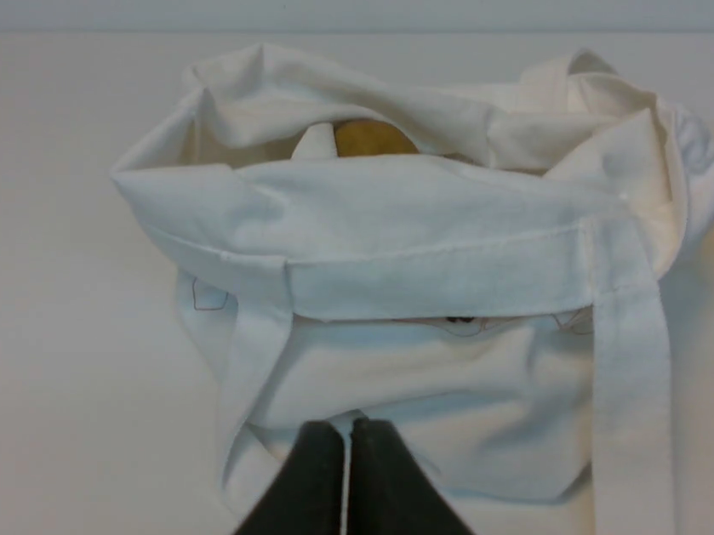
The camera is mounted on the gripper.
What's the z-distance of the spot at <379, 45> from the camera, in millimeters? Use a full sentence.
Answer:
The spot at <379, 45> lies at roughly 540 millimetres from the camera.
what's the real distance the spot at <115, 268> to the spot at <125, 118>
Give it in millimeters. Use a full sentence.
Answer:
The spot at <115, 268> and the spot at <125, 118> are 139 millimetres apart.
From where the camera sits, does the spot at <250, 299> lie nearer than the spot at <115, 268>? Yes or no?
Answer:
Yes.
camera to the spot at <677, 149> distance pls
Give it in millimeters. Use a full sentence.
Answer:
From the lens, the spot at <677, 149> is about 285 millimetres away.
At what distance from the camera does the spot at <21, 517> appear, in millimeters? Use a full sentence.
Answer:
The spot at <21, 517> sits 260 millimetres from the camera.
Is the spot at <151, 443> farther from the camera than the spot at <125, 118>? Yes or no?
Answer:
No.
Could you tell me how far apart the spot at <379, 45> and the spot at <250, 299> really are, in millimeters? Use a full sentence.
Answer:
The spot at <250, 299> lies at a distance from the spot at <379, 45> of about 309 millimetres.
